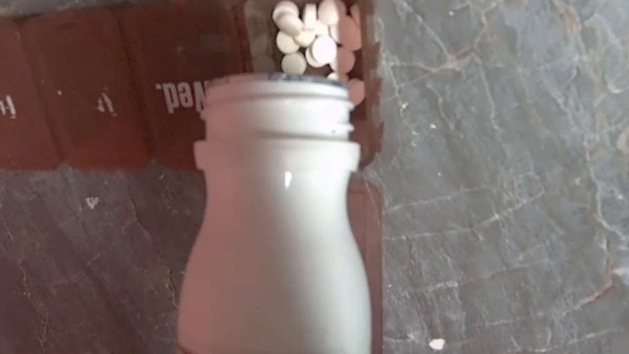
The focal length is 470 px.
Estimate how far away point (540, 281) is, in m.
0.127
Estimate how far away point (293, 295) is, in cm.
7.0
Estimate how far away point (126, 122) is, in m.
0.118
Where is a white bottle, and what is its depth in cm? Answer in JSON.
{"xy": [274, 297], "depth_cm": 7.0}
